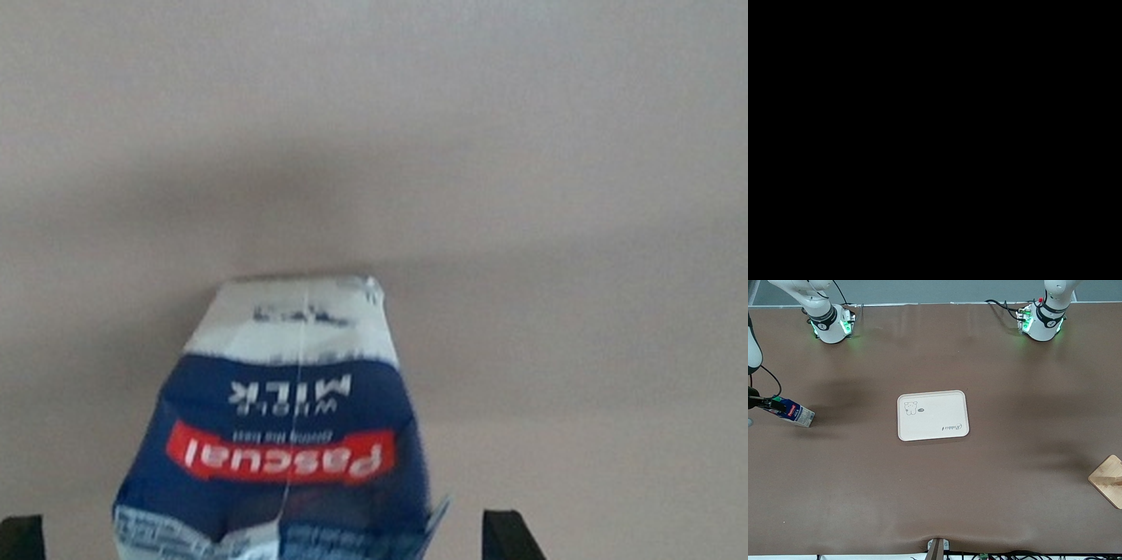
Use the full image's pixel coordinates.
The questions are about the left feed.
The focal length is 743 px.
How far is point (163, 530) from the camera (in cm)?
14.6
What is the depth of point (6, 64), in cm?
31.1
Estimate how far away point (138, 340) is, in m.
0.343
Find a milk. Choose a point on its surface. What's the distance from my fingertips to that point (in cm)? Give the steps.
Where the fingertips would meet: pixel (264, 524), depth ~ 16.4 cm
Milk: pixel (280, 491), depth ~ 15.6 cm
Forward = object depth - fingertip depth = 15.6 - 16.4 = -0.8 cm
Right of the fingertips ~ 0.4 cm
Down from the fingertips ~ -1.0 cm
Straight-line distance = sqrt(forward**2 + right**2 + down**2) = sqrt((-0.8)**2 + 0.4**2 + (-1.0)**2) = 1.3 cm
